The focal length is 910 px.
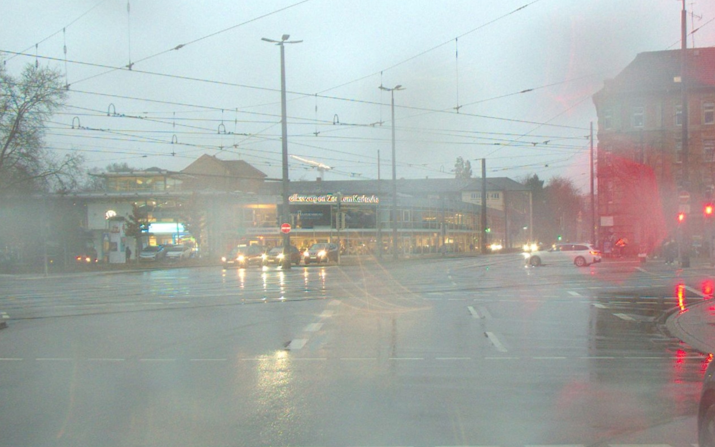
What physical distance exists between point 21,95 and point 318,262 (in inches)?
1461

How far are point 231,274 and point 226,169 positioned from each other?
246 inches

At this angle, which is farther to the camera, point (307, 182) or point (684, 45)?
point (307, 182)

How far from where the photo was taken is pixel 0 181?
74.5 metres

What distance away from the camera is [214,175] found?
56.6 meters

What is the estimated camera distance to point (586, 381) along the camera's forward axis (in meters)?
10.5

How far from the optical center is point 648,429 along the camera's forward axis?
7.77m

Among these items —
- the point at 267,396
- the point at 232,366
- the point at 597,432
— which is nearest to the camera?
the point at 597,432

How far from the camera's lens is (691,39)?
10.3 m

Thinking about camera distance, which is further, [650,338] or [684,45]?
[650,338]

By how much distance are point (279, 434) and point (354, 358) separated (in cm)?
546

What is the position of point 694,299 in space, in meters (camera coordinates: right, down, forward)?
(18.06, 3.85, 48.25)

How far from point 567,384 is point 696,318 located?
134 ft

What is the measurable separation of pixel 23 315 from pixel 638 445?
15.8 meters

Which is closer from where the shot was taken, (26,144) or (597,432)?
(597,432)

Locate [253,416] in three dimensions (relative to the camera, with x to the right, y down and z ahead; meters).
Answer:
(-0.95, 1.67, 8.27)

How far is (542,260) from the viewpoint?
5754cm

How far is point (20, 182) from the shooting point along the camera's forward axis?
7505 centimetres

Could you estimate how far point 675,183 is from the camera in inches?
1917

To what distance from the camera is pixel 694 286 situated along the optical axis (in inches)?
1903

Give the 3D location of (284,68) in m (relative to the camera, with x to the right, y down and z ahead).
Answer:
(-4.56, -9.26, 57.60)

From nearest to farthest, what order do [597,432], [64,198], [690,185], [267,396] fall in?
1. [597,432]
2. [267,396]
3. [690,185]
4. [64,198]

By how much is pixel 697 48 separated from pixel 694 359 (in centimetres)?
4115
